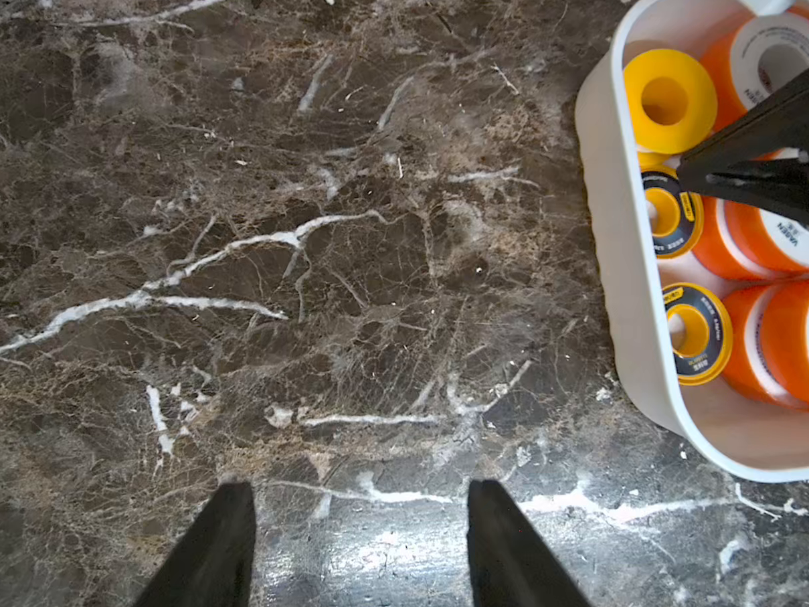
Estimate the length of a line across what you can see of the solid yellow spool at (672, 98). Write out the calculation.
Physical span ≈ 5.8 cm
Endpoints: (663, 49), (682, 152)
Apparent span = √((682 - 663)² + (152 - 49)²) = 105 px
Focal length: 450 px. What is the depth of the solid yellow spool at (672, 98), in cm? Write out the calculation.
Depth = focal length · physical span / apparent span = 450 · 5.8 / 105 = 24.9 cm
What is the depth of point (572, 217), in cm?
29.6
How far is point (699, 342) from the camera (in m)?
0.269
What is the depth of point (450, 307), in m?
0.285
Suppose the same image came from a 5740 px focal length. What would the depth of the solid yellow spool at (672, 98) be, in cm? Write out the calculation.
Depth = focal length · physical span / apparent span = 5740 · 5.8 / 105 = 317.1 cm
